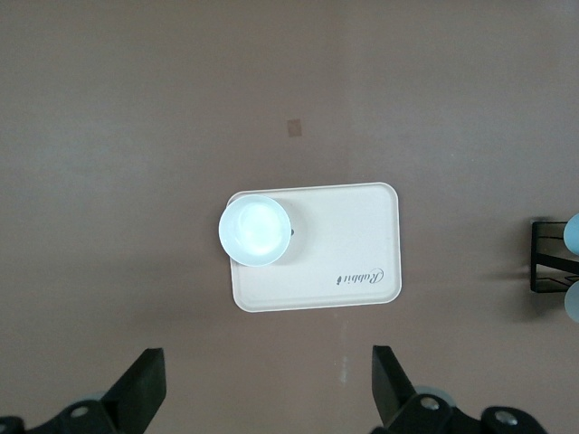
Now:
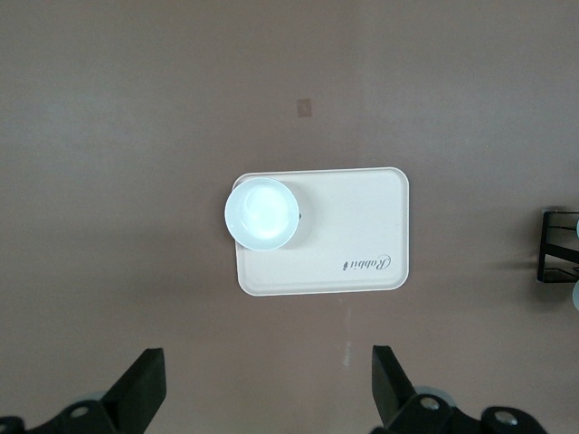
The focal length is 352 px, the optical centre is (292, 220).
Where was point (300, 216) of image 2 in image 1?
[293, 232]
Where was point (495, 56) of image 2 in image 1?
[474, 75]
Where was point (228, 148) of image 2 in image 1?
[222, 168]
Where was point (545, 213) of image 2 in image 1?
[534, 224]
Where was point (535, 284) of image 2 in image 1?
[528, 294]
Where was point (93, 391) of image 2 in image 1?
hidden
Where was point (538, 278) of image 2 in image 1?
[531, 288]
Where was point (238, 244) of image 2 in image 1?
[232, 261]
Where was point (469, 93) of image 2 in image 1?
[452, 110]
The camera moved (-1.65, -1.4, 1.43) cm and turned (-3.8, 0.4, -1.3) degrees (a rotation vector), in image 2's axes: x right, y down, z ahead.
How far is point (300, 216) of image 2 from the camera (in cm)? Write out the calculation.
Same point in image 1: (293, 232)
Lens distortion: small
Corrected for the turn = (293, 232) rotated by (3.8, -0.4, 1.3) degrees = (291, 209)
Disparity in x = 291 − 300 = -9 px, too small to triangulate
Depth ≈ 61.7 cm
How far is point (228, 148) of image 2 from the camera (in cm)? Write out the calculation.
Same point in image 1: (222, 168)
Lens distortion: small
Corrected for the turn = (222, 168) rotated by (3.8, -0.4, 1.3) degrees = (220, 142)
Disparity in x = 220 − 228 = -8 px, too small to triangulate
Depth ≈ 60.0 cm
